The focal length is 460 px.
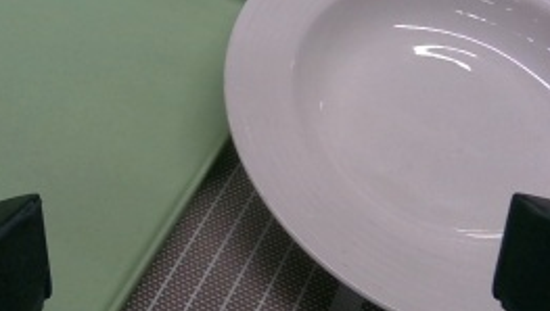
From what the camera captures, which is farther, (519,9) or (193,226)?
(519,9)

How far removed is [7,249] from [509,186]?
0.684 feet

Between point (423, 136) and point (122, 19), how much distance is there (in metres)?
0.169

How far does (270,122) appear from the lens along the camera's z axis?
19.1cm

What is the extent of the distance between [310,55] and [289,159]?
6.2 cm

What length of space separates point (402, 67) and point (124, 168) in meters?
0.147

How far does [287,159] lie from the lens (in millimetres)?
184

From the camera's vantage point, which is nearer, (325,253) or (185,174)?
(325,253)

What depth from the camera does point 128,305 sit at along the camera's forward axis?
0.173 meters

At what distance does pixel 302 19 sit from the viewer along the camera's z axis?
221 mm

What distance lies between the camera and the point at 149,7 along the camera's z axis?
0.253 meters

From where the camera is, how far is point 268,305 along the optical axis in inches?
7.10

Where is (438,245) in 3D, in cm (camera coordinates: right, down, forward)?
(6.6, 3.7, 19.3)

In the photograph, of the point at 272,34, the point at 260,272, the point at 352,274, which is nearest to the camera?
the point at 352,274

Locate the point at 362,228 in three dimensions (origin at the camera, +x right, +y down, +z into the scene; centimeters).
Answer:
(3.3, 2.8, 17.6)

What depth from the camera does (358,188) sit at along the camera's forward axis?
20.3 cm

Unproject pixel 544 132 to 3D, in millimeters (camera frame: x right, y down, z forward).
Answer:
(128, -11, 232)

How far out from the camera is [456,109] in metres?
0.233

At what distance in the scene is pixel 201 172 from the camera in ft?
0.638

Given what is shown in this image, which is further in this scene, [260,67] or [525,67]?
[525,67]

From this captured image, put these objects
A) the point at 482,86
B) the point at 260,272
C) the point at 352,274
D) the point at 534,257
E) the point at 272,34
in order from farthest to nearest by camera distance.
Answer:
the point at 482,86
the point at 272,34
the point at 260,272
the point at 352,274
the point at 534,257

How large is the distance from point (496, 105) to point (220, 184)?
0.142m

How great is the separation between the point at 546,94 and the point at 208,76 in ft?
0.554
